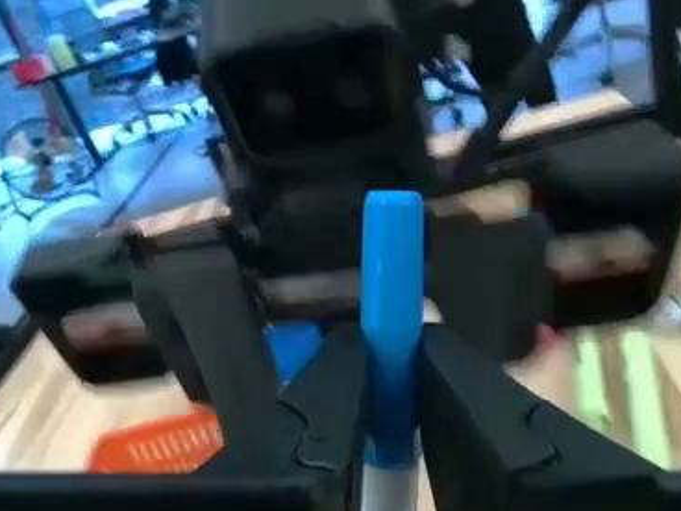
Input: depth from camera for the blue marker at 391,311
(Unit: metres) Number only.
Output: 0.096
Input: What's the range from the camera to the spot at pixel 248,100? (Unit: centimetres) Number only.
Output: 14.4
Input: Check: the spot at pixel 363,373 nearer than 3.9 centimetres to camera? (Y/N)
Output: N.
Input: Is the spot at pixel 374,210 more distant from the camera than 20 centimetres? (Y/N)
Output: N.
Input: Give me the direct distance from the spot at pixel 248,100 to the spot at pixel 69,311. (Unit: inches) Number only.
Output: 3.1
